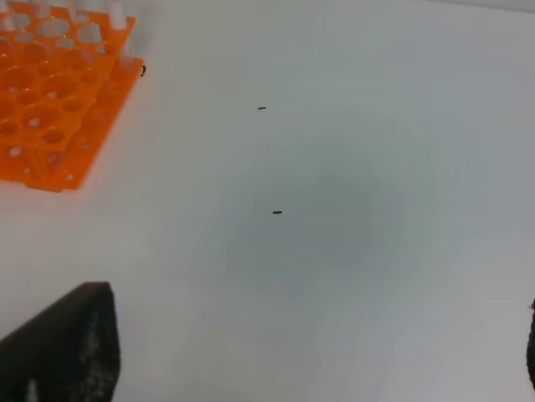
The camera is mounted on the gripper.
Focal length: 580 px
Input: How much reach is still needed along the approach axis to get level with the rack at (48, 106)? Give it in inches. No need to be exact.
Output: Along the gripper's pointing direction, the rack at (48, 106) lies ahead of the fingertips by 13 inches.
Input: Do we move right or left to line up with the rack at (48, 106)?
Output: With the gripper as reference, the rack at (48, 106) sits to the left.
